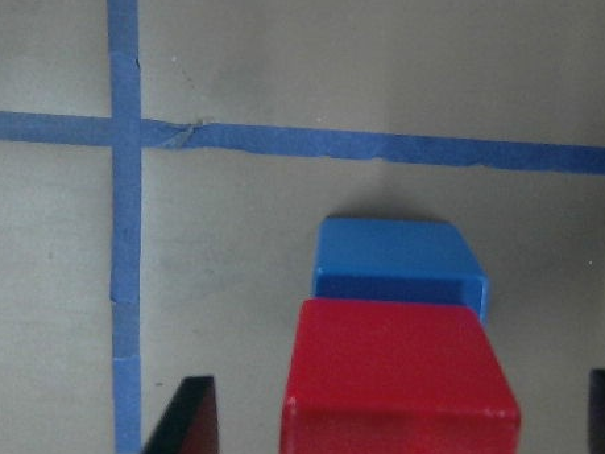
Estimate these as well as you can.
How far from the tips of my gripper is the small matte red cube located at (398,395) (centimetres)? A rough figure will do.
3
